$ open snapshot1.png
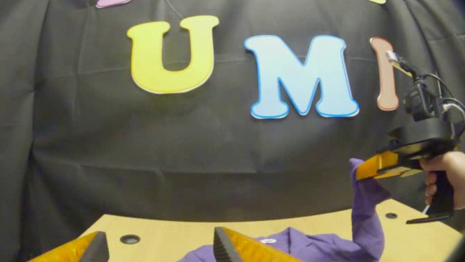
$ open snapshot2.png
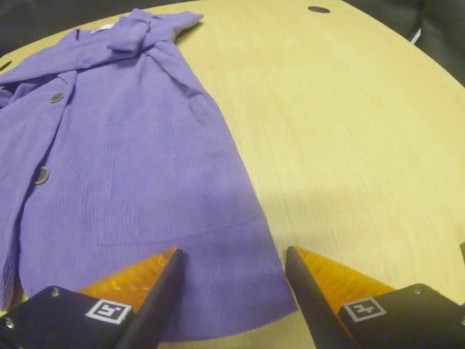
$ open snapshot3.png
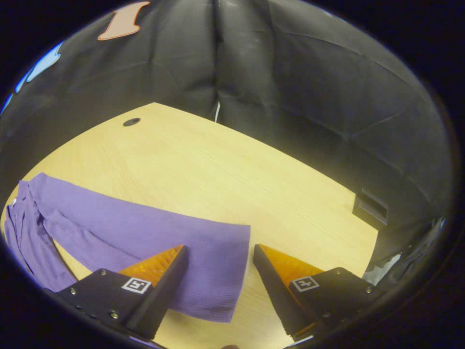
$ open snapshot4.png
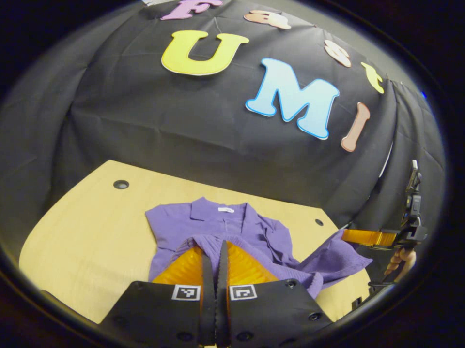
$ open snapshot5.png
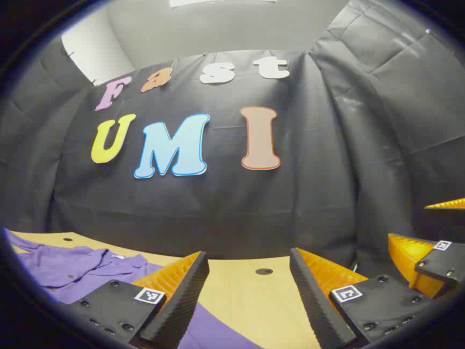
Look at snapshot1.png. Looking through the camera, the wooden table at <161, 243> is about 0.53 metres away.
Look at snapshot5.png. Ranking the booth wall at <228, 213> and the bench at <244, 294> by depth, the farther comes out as the booth wall.
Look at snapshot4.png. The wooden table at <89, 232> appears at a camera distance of 0.23 metres.
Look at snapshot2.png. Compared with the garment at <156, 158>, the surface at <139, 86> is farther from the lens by 0.05 metres.
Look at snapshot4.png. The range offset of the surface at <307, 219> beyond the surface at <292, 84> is 0.12 metres.
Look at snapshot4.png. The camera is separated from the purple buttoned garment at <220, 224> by 0.44 metres.
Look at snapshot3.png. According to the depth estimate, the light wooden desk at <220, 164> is 0.23 metres from the camera.
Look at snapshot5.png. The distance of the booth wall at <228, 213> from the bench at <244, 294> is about 0.37 metres.
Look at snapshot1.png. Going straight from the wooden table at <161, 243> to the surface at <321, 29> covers 1.04 metres.
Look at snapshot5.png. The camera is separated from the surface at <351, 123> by 0.52 metres.
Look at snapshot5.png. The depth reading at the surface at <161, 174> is 0.75 metres.
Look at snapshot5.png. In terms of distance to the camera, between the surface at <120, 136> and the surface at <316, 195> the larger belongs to the surface at <120, 136>.
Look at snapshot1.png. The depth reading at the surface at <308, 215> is 0.79 metres.
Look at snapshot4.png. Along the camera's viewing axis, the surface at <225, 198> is 0.60 metres out.
